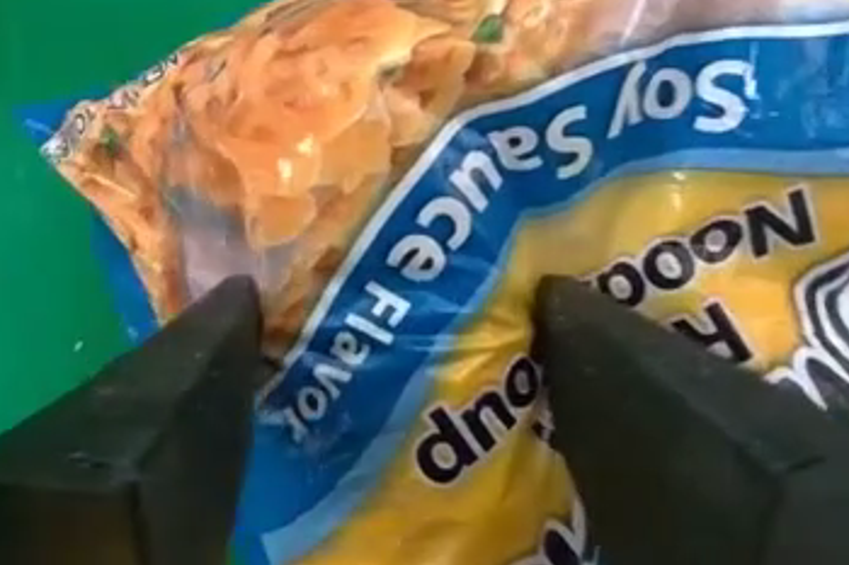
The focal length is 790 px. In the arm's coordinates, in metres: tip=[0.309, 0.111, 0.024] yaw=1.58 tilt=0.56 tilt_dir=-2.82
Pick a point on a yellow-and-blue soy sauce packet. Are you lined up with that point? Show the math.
Yellow-and-blue soy sauce packet: pixel (566, 217)
Going straight down, the gripper lands at: (402, 311)
Error right in the picture: about 0.022 m
Error up in the picture: about 0.012 m
Picture right, in the arm's axes = (cos(yaw), sin(yaw)) = (cos(1.58), sin(1.58)) = (-0.009, 1.000)
Picture up, in the arm's axes = (-sin(yaw), cos(yaw)) = (-1.000, -0.009)
Move = error right * picture right + error up * picture up = 0.022 * (-0.009, 1.000) + 0.012 * (-1.000, -0.009) = (-0.012, 0.022) m
New position = tip + move = (0.309, 0.111) + (-0.012, 0.022) = (0.297, 0.133) m
Distance to move = sqrt((-0.012)^2 + 0.022^2) = 0.025 m
Lined up (within 0.02 m)? 0.025 >= 0.02, so no
